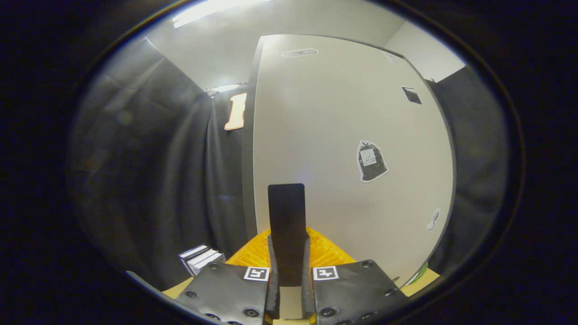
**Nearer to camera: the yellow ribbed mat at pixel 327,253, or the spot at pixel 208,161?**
The yellow ribbed mat at pixel 327,253 is nearer the lens.

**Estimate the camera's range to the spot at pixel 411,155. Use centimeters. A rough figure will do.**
Maybe 15 centimeters.

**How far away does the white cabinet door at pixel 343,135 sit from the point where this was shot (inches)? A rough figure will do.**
6 inches from the camera.

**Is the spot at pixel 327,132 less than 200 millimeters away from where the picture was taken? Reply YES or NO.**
YES

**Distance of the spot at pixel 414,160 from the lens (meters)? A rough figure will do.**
0.15 meters.

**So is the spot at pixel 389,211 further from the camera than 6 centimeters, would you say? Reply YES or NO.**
YES

